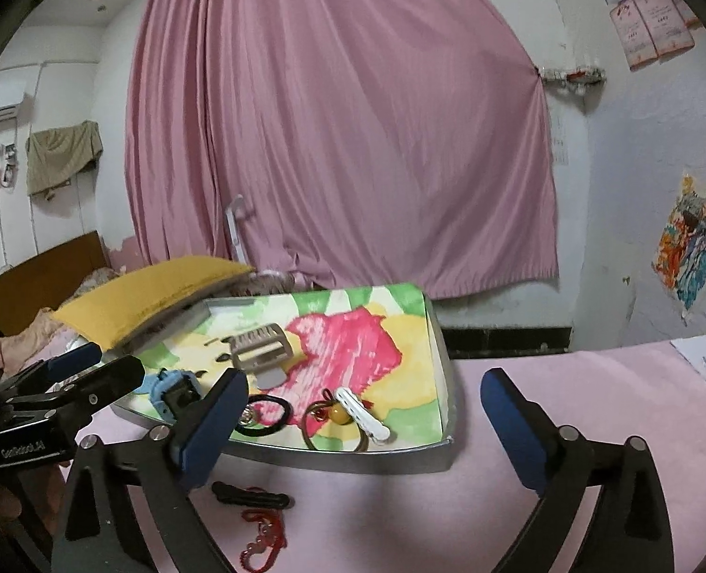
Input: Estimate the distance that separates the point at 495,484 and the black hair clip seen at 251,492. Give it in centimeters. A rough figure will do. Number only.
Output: 17
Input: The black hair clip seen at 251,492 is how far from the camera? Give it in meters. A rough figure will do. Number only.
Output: 0.16
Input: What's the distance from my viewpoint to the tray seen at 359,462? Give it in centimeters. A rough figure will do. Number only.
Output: 16
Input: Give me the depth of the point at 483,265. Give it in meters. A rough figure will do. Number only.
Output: 1.20
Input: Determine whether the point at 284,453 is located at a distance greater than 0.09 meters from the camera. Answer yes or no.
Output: yes
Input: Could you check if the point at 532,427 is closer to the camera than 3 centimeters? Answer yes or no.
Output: no
